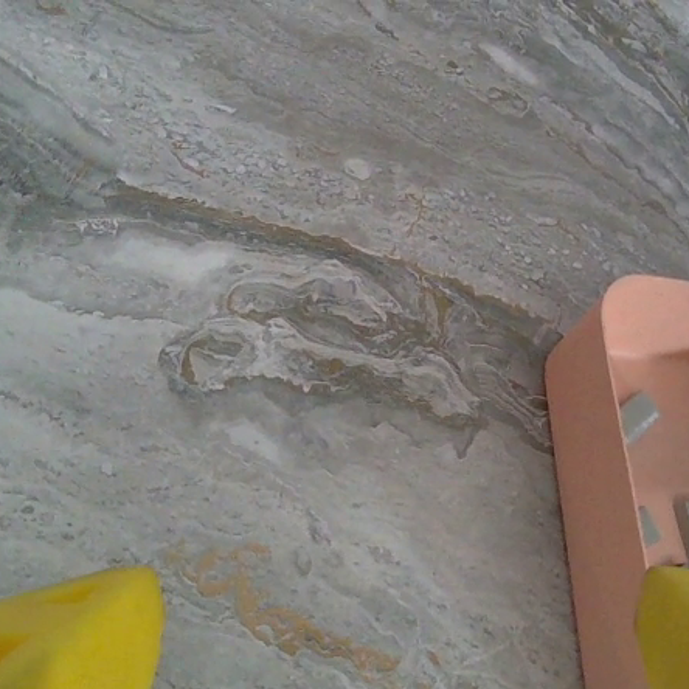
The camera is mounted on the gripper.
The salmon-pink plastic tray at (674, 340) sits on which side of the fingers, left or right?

Right.

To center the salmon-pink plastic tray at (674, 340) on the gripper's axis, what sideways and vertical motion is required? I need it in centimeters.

11.2 cm right, 2.3 cm down.

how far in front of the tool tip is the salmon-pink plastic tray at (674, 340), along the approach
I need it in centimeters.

16.1 cm.

